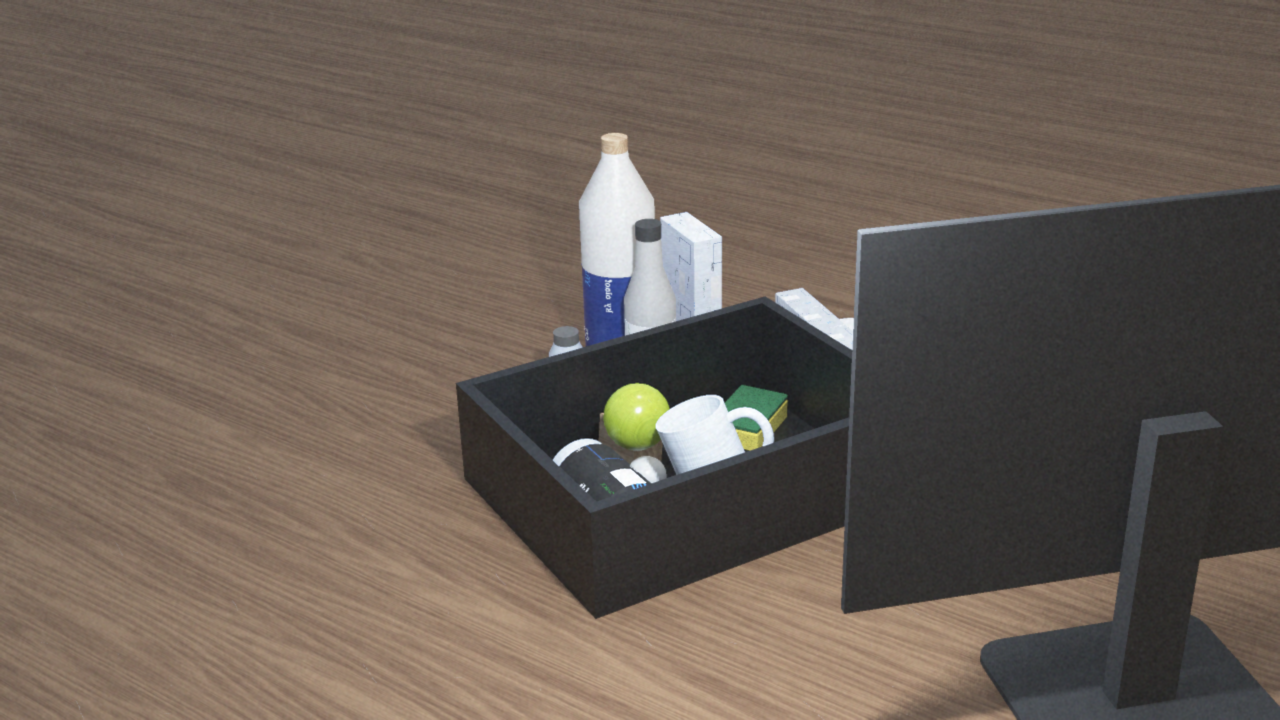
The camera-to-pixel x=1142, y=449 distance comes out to 1.19 m.
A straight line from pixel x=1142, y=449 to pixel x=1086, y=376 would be 0.09 m long.
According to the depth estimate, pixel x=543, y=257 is 2.21 m from the camera.
